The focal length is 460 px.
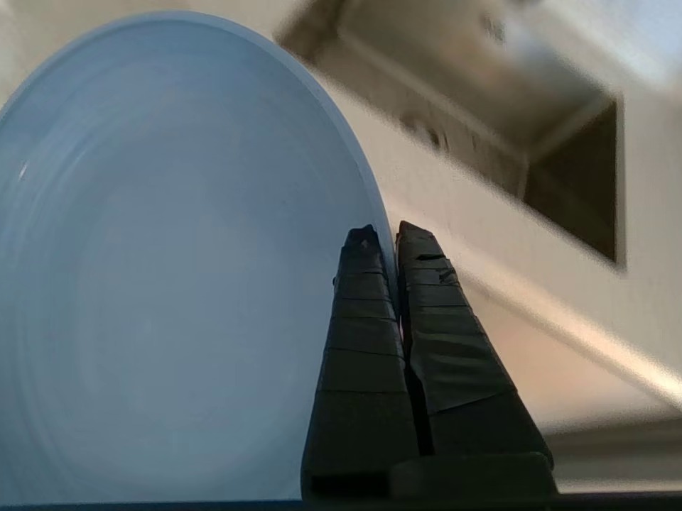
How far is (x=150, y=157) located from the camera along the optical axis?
192 millimetres

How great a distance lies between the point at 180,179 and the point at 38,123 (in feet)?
0.222

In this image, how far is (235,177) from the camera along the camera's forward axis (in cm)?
17.6

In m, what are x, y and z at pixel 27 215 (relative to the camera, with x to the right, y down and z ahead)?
(-0.139, -0.018, 0.206)

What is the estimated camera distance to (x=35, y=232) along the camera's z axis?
0.677 feet

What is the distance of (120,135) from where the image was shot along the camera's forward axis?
0.638ft

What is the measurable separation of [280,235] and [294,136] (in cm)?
3.5

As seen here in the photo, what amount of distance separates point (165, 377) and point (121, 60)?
12.5 centimetres

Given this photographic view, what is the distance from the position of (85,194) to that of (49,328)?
0.061m

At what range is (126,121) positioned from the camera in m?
0.191

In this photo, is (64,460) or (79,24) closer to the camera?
(64,460)

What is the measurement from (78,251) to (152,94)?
0.254ft

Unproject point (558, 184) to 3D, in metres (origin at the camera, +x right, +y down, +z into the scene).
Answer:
(0.387, -0.127, 0.813)

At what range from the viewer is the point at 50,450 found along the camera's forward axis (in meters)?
0.189

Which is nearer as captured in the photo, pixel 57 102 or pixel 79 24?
pixel 57 102

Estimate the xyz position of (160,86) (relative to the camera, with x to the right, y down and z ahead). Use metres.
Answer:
(-0.070, -0.065, 0.181)

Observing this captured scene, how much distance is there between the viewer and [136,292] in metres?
0.196

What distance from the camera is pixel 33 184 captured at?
204 millimetres

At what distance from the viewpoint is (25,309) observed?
0.673 feet

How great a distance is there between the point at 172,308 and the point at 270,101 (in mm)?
91
